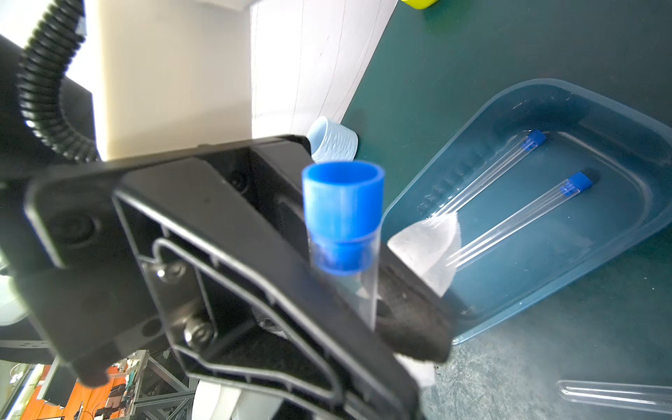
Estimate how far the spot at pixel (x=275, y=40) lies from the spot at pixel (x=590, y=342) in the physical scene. Close to 64.6 centimeters.
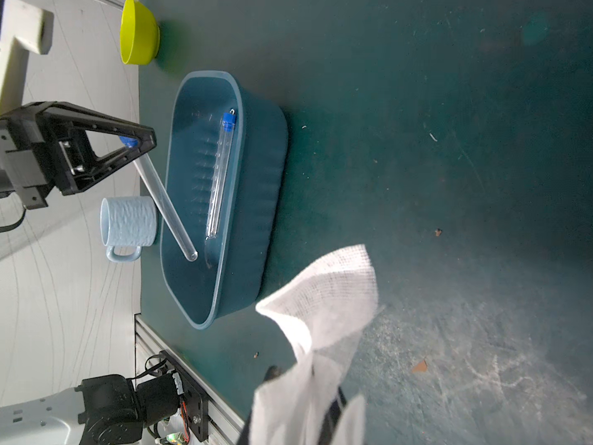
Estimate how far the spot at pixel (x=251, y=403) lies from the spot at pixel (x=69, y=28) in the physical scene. Close to 78.9 centimeters.
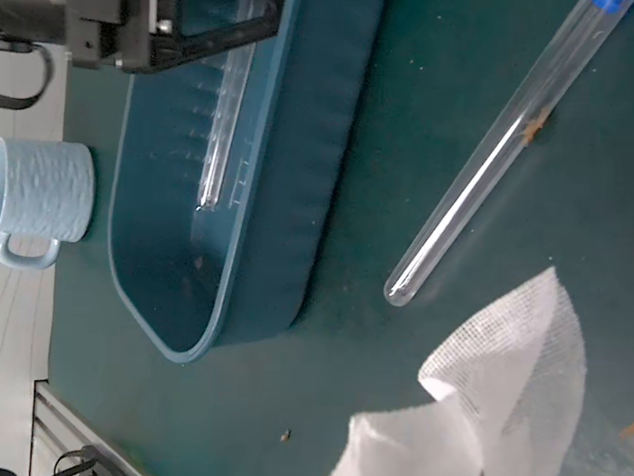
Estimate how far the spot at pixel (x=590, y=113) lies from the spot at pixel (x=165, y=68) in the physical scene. Close to 17.8 centimeters.
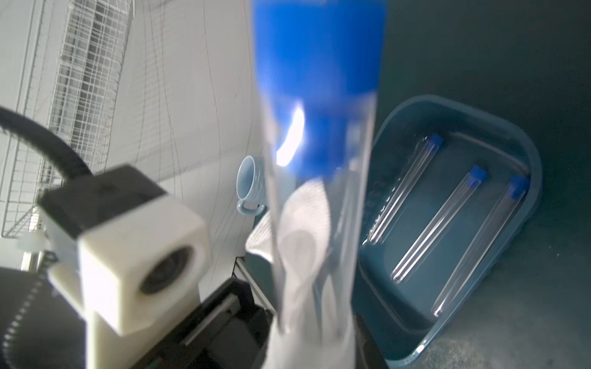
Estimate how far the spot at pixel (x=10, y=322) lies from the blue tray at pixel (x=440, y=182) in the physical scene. Close to 34.3 centimeters.
